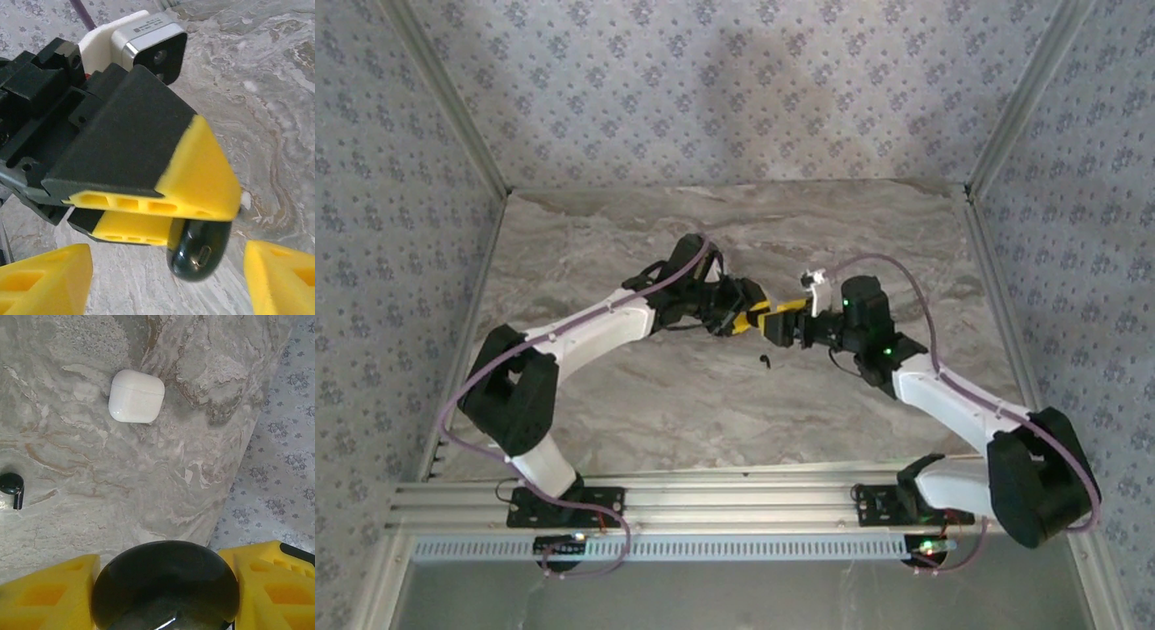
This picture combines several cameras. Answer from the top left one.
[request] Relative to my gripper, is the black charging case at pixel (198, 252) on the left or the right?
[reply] Pretty sure it's right.
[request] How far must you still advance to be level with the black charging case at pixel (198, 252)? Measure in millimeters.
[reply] 5 mm from the fingertips.
